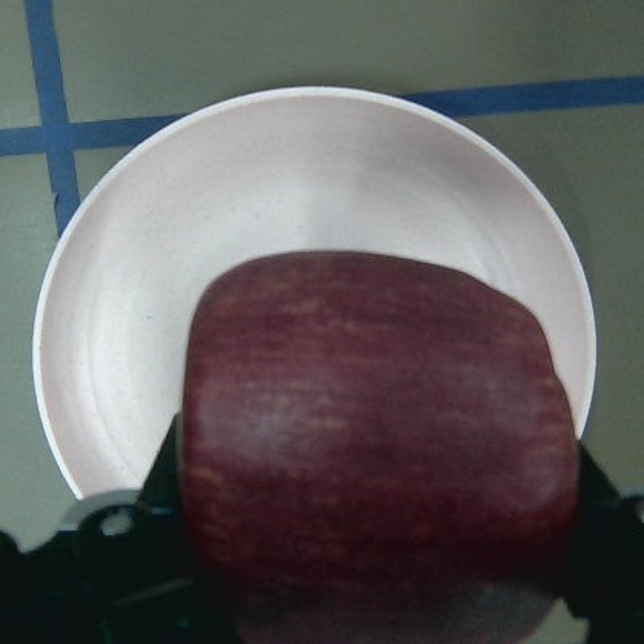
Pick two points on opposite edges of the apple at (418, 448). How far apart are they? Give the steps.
Physical size ≈ 6.6 cm
Endpoints: (180, 448), (577, 448)
Apparent size = 577 - 180 = 397 px
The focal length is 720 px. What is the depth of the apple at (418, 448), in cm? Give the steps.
Distance from the camera = focal length · physical size / apparent size = 720 · 6.6 / 397 = 12.0 cm
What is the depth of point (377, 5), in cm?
25.3
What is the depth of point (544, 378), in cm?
12.3
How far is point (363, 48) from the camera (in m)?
0.26
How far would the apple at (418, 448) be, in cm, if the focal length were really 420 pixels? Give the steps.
Distance from the camera = focal length · physical size / apparent size = 420 · 6.6 / 397 = 7.0 cm
